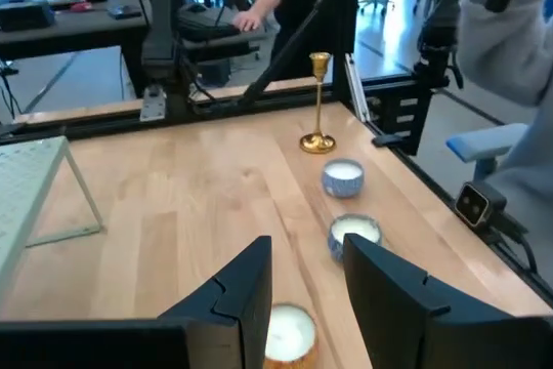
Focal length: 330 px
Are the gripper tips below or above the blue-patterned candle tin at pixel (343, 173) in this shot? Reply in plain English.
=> In the shot, the gripper tips are below the blue-patterned candle tin at pixel (343, 173).
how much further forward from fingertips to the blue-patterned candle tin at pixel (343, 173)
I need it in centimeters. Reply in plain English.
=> That'd be 36 cm.
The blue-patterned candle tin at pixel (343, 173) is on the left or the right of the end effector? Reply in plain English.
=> Confirmed: right.
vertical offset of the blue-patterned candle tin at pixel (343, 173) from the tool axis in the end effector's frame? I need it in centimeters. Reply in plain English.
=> It's 9 cm down.
